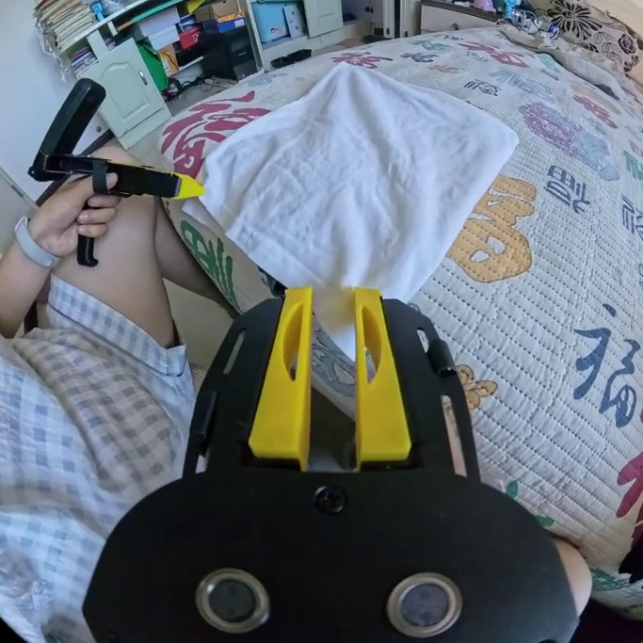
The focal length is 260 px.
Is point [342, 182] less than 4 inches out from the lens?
No
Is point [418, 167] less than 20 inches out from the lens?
Yes
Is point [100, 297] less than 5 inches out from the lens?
No
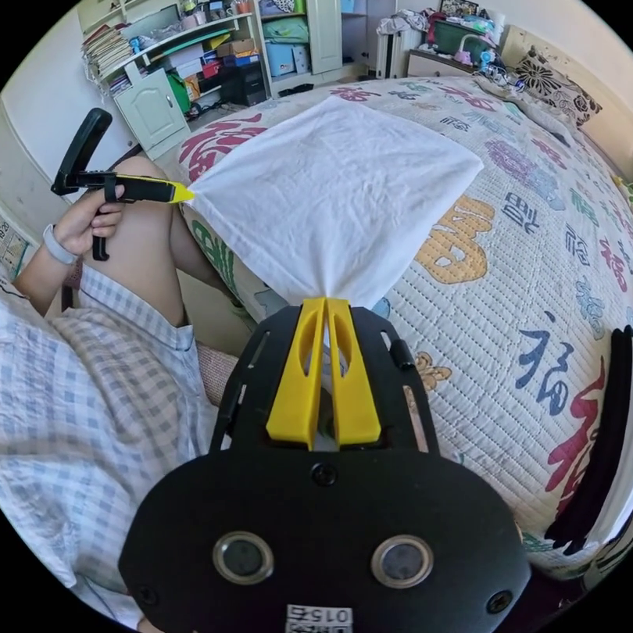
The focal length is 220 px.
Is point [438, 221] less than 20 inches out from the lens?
Yes
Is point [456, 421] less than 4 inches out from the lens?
No
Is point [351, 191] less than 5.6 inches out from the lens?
No
